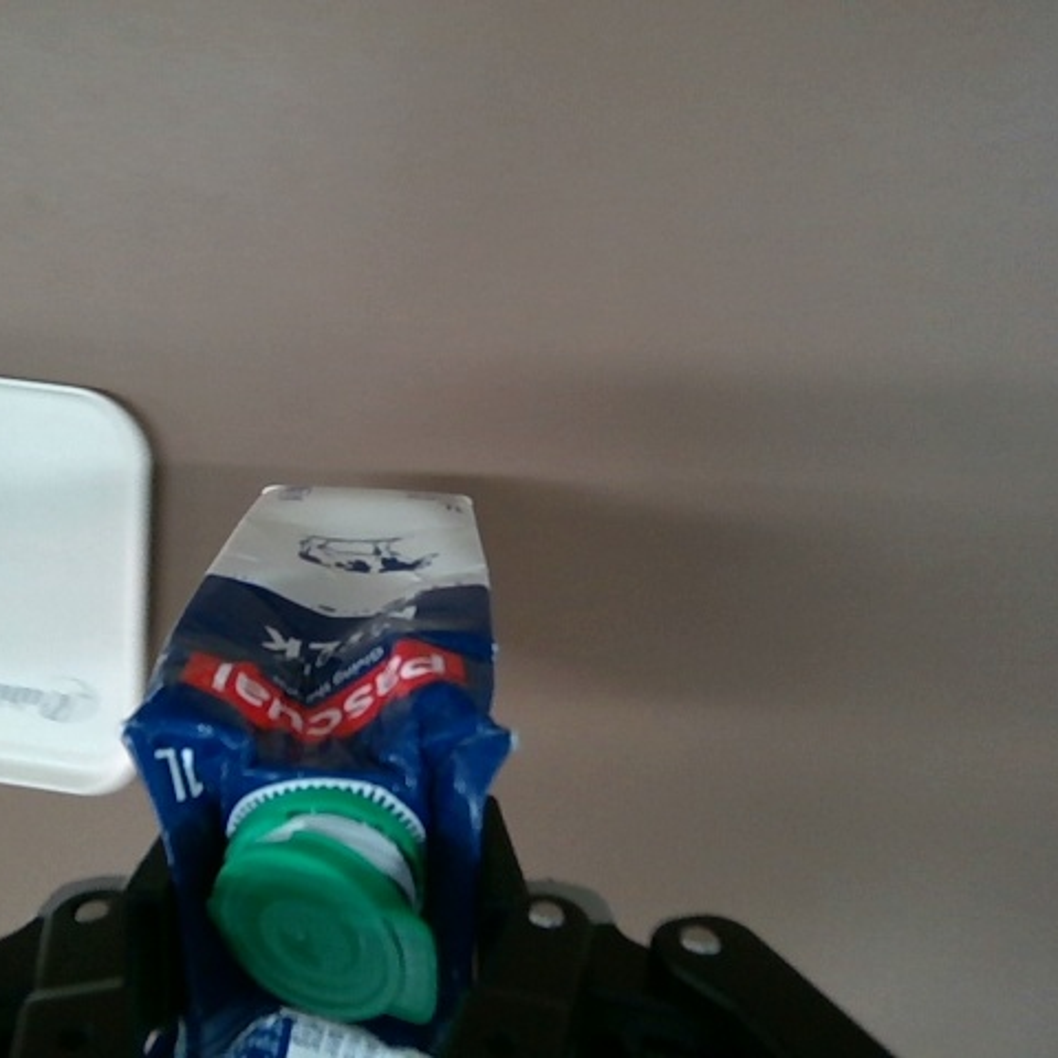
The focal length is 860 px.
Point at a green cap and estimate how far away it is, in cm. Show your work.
Pixel: (316, 898)
Edges: (322, 779), (322, 1015)
Size in the image = 1015 − 779 = 236 px
Physical size ≈ 3.4 cm
Distance = focal length × physical size ÷ size in the image = 860 × 3.4 ÷ 236 = 12.4 cm
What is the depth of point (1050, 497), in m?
0.38
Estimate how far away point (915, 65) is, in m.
0.33
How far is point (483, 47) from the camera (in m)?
0.34
